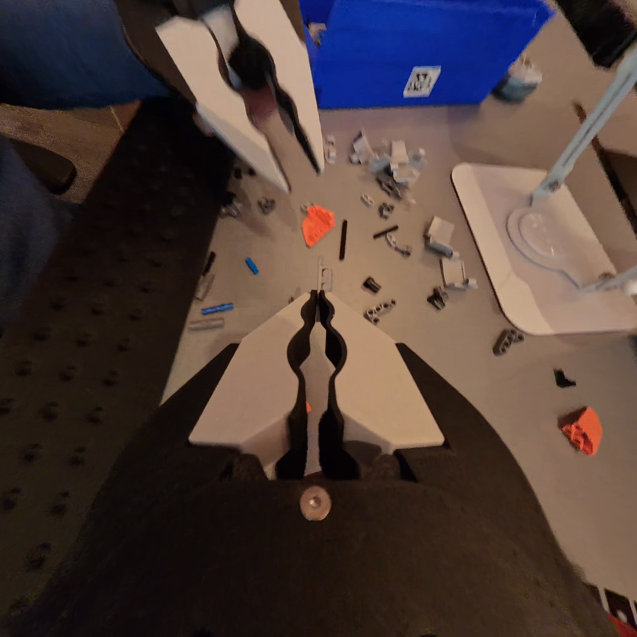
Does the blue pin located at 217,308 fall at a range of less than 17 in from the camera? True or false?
True

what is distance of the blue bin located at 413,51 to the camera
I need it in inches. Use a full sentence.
The estimated depth of the blue bin located at 413,51 from the camera is 11.8 in.

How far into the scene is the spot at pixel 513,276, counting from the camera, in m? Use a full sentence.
Seen from the camera, the spot at pixel 513,276 lies at a depth of 0.276 m.

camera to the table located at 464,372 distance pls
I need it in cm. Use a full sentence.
The camera is separated from the table located at 464,372 by 22.9 cm.

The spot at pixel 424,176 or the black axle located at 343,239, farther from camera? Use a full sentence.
Seen from the camera, of the spot at pixel 424,176 and the black axle located at 343,239 the further one is the spot at pixel 424,176.

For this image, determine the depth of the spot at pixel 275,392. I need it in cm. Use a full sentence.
The spot at pixel 275,392 has a depth from the camera of 7.6 cm.

